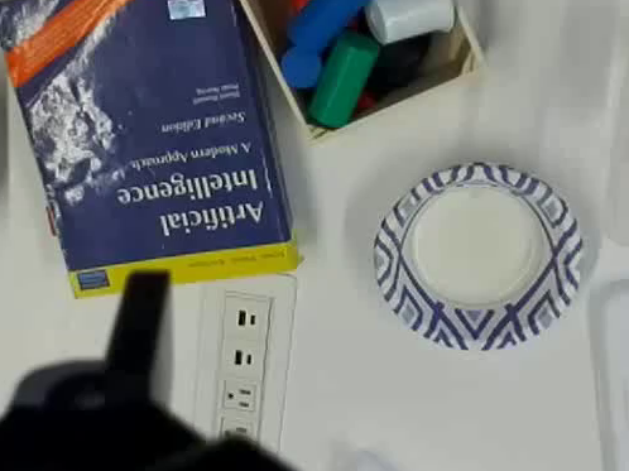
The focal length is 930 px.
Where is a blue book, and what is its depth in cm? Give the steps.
Pixel: (153, 121)
Edge pixels: (34, 152), (268, 108)
Span in the image = sqrt((268 - 34)^2 + (152 - 108)^2) = 238 px
True span: about 18.2 cm
Depth = focal length * true span / span in the image = 930 * 18.2 / 238 = 71.1 cm
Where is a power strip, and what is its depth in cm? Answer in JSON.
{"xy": [241, 364], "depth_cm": 78.7}
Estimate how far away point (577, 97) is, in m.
0.676
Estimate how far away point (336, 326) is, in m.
0.768
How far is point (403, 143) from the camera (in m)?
0.699
